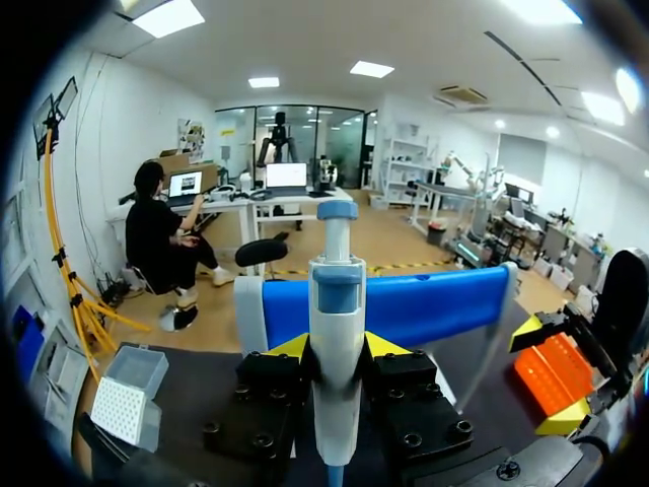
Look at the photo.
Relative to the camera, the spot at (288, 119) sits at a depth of 4.6 m.
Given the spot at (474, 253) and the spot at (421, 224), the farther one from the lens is the spot at (421, 224).
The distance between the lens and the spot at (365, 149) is 5.3 m.
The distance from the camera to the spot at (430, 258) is 2.4 m.
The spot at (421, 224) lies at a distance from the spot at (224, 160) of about 4.8 m.
